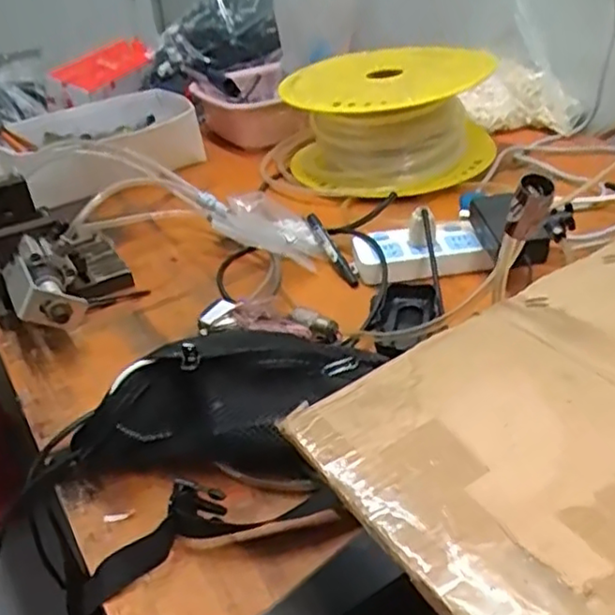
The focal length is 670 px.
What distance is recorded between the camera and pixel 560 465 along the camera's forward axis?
1.021 ft

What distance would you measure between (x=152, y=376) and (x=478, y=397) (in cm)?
25.2

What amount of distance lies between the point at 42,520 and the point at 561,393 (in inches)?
18.51

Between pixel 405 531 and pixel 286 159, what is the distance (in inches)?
32.84

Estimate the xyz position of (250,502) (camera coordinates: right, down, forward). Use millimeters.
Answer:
(-42, 145, 495)

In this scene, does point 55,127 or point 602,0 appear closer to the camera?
point 602,0

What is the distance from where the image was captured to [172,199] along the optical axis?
971mm

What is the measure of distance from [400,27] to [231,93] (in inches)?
15.77

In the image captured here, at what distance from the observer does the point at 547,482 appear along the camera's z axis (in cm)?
30.5

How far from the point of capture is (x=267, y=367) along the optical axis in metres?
0.503

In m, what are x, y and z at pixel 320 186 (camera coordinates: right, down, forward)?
(0.018, -0.174, 0.957)

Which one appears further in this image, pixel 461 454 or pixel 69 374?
pixel 69 374

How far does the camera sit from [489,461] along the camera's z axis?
1.046 ft

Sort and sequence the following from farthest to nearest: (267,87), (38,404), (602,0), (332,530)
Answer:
(267,87), (602,0), (38,404), (332,530)

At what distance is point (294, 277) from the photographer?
75.8cm

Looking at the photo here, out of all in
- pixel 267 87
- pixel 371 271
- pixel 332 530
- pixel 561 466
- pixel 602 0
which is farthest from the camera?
pixel 267 87

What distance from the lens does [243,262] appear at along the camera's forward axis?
2.603ft

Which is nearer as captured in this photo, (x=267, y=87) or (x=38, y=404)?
(x=38, y=404)

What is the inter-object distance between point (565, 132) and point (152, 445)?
87.4 cm

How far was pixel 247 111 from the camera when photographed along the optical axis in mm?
1097

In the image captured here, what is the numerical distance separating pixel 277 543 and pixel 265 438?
0.073 m

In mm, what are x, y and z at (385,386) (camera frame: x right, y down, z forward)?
(45, 45, 379)

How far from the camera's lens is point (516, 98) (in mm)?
1103
